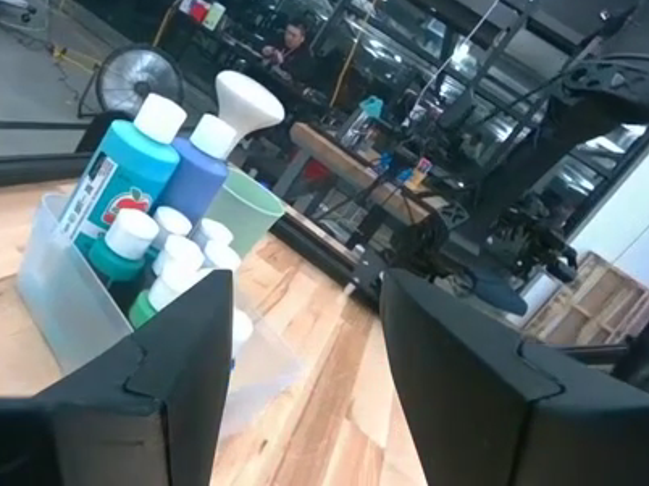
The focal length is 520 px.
If the gripper swept sideways toward the cap @ x=159, y=121, which of its sides, left or right, would the gripper reach first, as seen from the camera?
A: right
B: left
=> A
If the camera wanted to lean toward the cap @ x=159, y=121, which way would it lean, left or right?
A: left
B: right
=> A
For 'the gripper does not have the bottle @ x=202, y=171 on its ___ side' to be inaccurate in the camera view, which word goes in the blank, right or left?
A: right
B: left
=> B
